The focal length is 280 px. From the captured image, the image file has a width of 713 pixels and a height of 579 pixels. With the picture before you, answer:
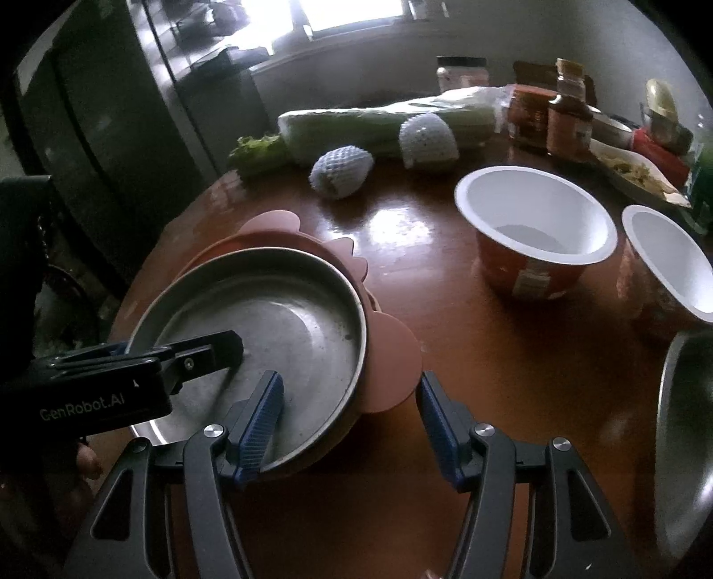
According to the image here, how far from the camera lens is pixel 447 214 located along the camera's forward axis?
0.742 feet

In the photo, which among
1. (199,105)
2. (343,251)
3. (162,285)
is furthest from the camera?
(199,105)

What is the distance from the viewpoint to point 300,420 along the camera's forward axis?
11.2cm

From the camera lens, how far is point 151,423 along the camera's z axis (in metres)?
0.108

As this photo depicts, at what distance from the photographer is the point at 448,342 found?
15.2 centimetres

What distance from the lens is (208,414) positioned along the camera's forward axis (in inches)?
4.64

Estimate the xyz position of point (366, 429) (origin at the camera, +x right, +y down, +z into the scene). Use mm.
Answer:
(7, 65, 132)

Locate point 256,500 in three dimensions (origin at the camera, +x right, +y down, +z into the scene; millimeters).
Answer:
(-52, 107, 115)

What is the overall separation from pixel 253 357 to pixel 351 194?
0.214 m

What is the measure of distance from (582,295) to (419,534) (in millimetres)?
179

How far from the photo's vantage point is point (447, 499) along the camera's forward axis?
0.325 ft

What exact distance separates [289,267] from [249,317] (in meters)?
0.037

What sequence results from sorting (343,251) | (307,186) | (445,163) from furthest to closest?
(307,186)
(445,163)
(343,251)

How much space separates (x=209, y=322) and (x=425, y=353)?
0.428 feet

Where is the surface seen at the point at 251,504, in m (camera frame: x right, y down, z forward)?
(-0.055, 0.110, 0.114)

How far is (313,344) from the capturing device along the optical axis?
0.137 m

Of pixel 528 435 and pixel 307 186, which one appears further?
pixel 307 186

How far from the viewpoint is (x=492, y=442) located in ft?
0.223

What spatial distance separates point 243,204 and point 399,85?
43.09 inches

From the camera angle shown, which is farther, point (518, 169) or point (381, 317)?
point (518, 169)

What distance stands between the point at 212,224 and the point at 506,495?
1.320 ft

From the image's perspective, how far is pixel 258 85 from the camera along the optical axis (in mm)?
956

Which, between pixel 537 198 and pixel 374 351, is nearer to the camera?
pixel 374 351
